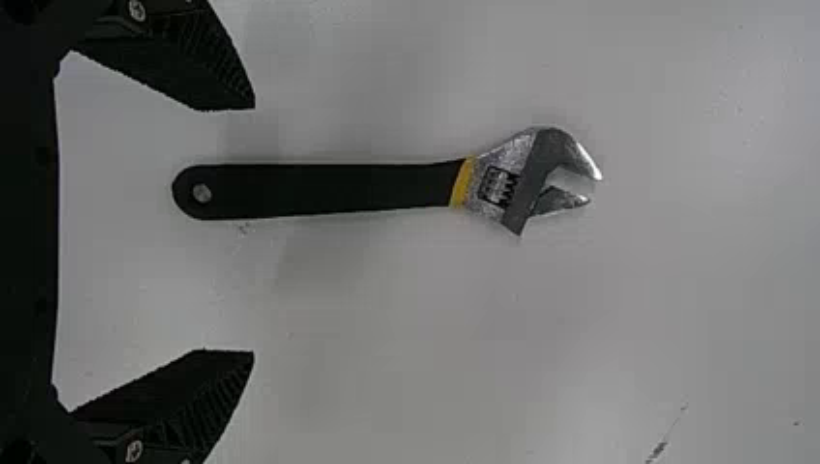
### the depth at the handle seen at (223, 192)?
19.2 centimeters

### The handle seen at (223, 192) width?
2.2 centimeters

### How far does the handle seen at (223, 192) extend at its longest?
12.7 centimeters

